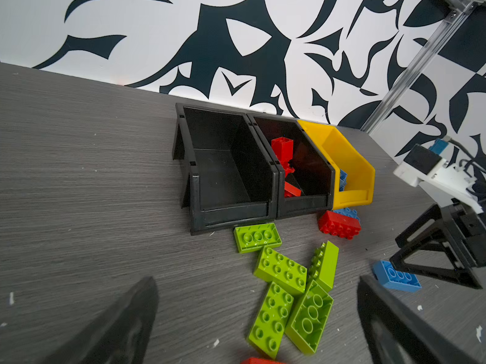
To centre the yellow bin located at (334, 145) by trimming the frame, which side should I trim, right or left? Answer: left
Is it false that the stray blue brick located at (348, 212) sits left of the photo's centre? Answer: yes
